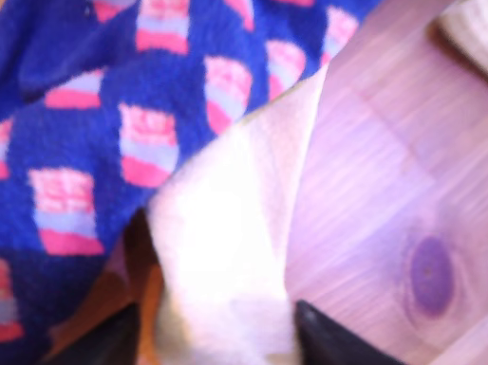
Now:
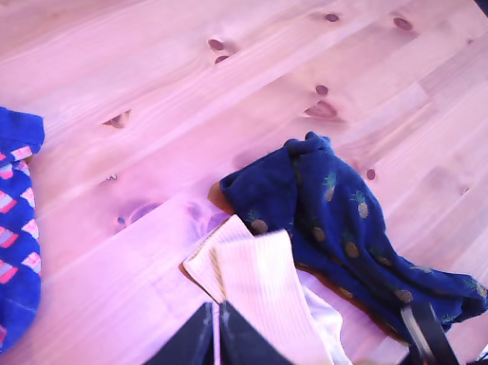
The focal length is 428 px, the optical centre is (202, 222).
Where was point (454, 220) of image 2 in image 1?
out of view
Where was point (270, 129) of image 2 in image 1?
out of view
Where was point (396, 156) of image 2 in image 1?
out of view
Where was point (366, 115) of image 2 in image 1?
out of view
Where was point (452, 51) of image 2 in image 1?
out of view
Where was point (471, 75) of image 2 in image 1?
out of view
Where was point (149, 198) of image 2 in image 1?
out of view
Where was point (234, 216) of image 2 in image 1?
out of view
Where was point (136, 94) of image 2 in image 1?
out of view
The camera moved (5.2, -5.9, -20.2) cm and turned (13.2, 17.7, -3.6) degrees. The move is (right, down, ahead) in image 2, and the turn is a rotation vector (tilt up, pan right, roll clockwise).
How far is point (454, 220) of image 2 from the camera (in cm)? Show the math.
Same point in image 1: out of view, so can't triangulate
Depth by eye ≈ 49.4 cm
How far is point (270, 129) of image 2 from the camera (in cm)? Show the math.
Same point in image 1: out of view, so can't triangulate
Depth by eye ≈ 45.3 cm
